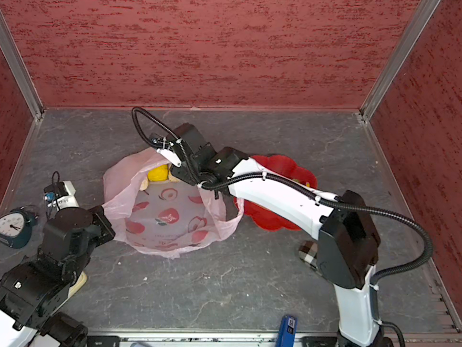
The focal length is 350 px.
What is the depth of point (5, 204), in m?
1.049
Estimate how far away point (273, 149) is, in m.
1.143
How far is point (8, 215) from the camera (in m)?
0.916
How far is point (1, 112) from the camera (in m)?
1.048
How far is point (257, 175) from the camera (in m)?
0.583
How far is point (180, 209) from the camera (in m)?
0.967
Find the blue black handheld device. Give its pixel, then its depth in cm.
(289, 323), 76.7 cm
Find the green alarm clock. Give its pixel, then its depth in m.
(10, 226), 0.897 m
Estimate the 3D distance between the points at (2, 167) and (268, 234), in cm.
81.3
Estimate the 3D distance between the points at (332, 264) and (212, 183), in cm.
23.2
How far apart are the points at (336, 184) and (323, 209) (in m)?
0.588
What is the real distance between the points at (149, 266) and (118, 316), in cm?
13.5
